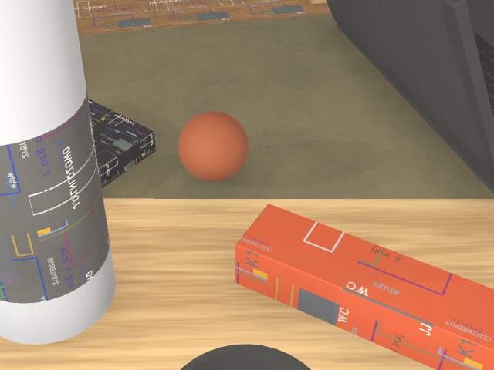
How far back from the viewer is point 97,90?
0.65m

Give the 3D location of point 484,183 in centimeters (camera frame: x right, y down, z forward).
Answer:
(19.3, -0.2, 55.1)

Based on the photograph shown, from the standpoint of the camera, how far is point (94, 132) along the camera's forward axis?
55.8cm

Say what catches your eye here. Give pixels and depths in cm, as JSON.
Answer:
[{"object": "ball", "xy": [213, 146], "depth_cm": 51.1}]

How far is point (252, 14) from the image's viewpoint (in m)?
2.48

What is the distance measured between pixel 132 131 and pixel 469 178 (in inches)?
11.08

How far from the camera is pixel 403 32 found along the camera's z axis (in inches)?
20.68

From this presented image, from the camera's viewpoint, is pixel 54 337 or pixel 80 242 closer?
pixel 80 242

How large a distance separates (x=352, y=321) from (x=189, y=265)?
0.12 m

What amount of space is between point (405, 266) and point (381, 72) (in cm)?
29.8

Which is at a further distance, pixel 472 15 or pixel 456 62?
pixel 472 15

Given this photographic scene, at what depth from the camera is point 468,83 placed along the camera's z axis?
0.45 metres

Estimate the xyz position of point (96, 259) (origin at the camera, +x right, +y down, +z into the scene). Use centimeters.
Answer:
(-9.1, 4.5, 41.2)

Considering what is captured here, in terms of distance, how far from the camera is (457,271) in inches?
18.87

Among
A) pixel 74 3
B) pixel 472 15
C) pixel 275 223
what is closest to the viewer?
pixel 275 223

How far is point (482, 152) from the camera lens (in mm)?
511

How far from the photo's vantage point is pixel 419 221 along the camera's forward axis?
518 millimetres

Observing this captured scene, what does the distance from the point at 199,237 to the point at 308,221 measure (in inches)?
3.43
